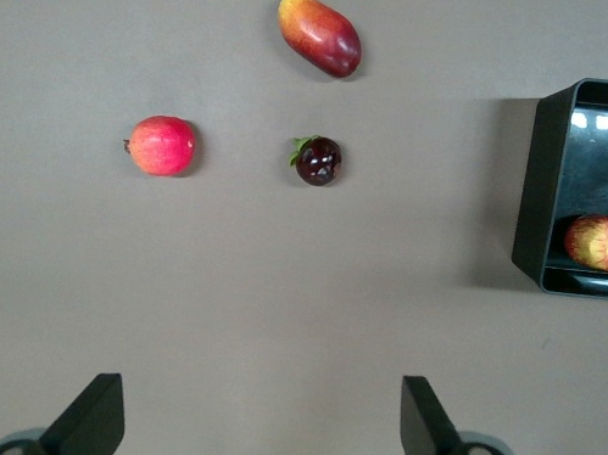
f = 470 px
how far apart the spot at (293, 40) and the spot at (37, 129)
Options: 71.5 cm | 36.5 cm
36.5 cm
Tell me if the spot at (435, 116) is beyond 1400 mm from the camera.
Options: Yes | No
No
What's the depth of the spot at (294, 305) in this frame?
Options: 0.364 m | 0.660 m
0.660 m
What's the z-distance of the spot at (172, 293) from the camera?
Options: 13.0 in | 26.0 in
26.0 in
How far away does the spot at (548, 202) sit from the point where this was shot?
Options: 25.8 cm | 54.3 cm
54.3 cm
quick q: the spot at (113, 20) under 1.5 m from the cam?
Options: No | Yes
Yes
